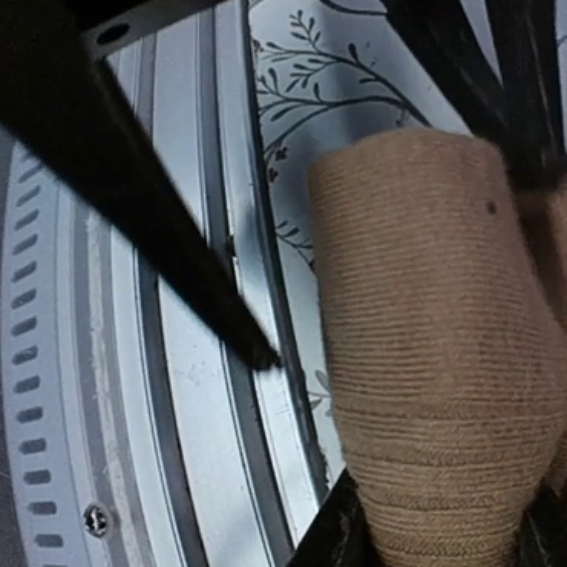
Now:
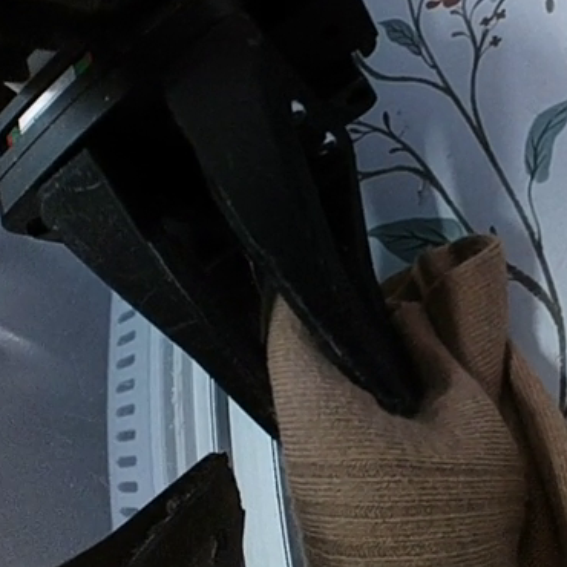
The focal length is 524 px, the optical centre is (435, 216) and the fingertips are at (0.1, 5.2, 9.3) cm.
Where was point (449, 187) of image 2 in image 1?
[432, 118]
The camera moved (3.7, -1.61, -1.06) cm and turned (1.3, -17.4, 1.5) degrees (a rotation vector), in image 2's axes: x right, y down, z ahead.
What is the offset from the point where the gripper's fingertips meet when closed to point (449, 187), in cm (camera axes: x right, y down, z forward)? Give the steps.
In image 1: (432, 118)
Lens distortion: small
With the camera's turn undone = (432, 118) rotated by (-1.3, 17.4, -1.5) degrees = (593, 124)
Parallax in x = 593 - 449 = 144 px
Pixels from centre = 593 - 435 = 158 px
Depth = (focal length × move right - pixels from centre × move ahead) / parallax = (524 × 3.7 - 158 × (-1.06)) / 144 = (1938.8 - (-167.48)) / 144 = 2106.28 / 144 = 14.6 cm
Right of the camera = (x - centre x) × depth / focal length = (449 - 435) × 14.6 / 524 = 0.4 cm
Down from the camera = (y - centre y) × depth / focal length = (187 - 216) × 14.6 / 524 = -0.8 cm
From the fingertips = (right, down, depth) - fingertips = (0.4, -0.8, 14.6) - (0.1, 5.2, 9.3) = (0.3, -6.0, 5.3) cm
Between the fingers? no
